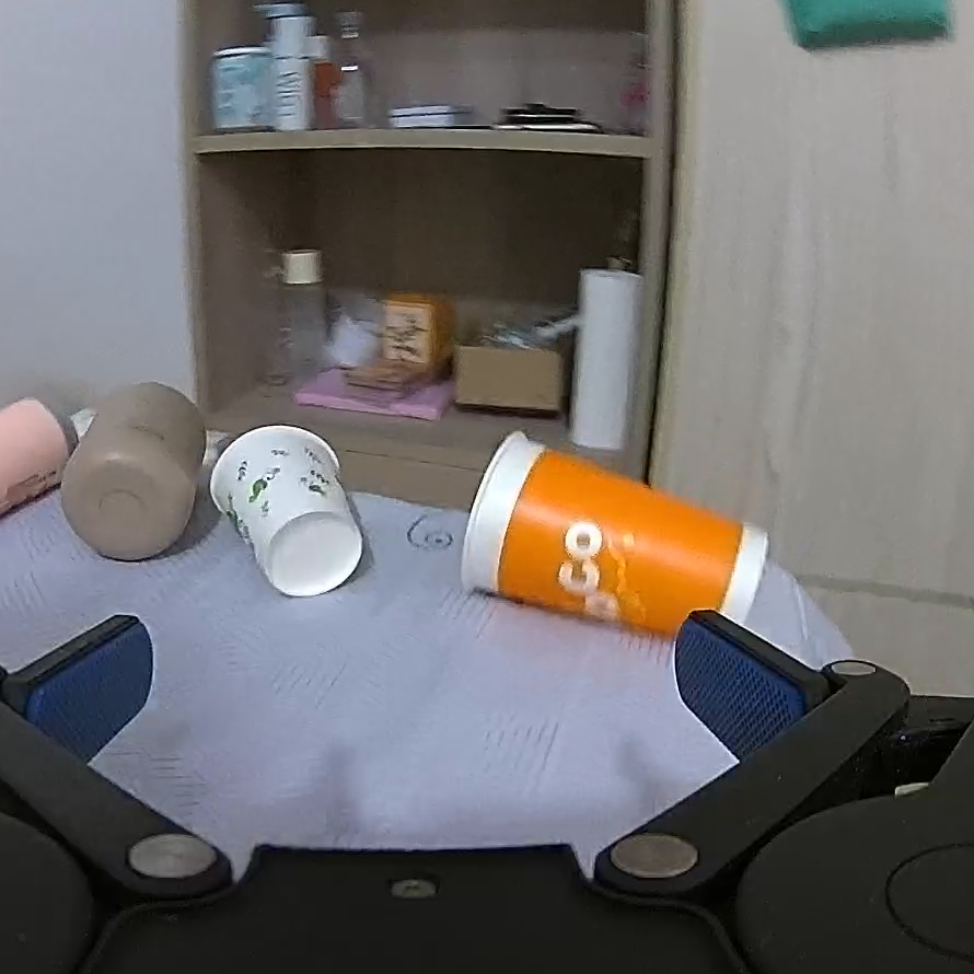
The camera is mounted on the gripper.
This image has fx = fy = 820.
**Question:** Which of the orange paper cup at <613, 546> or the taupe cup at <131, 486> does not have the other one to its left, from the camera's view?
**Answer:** the taupe cup

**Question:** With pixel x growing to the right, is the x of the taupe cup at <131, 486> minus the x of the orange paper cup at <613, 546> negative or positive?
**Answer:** negative

